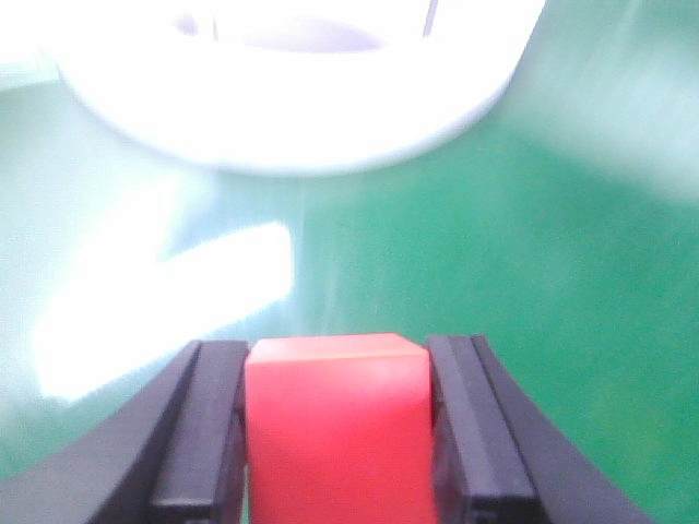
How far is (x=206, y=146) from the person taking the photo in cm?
45.2

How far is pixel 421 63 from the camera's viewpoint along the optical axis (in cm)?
44.2

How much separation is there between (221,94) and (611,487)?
0.402 m

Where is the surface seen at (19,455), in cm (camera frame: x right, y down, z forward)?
(-17.0, 11.6, 29.2)

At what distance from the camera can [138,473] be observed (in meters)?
0.074

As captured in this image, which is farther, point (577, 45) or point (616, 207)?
point (577, 45)

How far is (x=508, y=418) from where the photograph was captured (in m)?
0.091

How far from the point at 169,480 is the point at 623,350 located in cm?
35.0

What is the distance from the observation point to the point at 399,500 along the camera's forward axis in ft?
0.344

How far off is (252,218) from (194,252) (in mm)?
53

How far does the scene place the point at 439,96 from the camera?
45.5 centimetres

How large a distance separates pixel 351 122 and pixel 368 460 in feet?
1.167

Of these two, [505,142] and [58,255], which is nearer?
[58,255]

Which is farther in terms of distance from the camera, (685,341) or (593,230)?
(593,230)

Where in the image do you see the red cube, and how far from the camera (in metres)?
(333, 437), 0.104 metres

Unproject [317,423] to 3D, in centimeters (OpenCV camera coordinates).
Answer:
(-0.4, 3.5, 10.3)

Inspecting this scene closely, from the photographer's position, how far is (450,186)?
456 millimetres

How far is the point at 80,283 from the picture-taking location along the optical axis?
0.379 meters
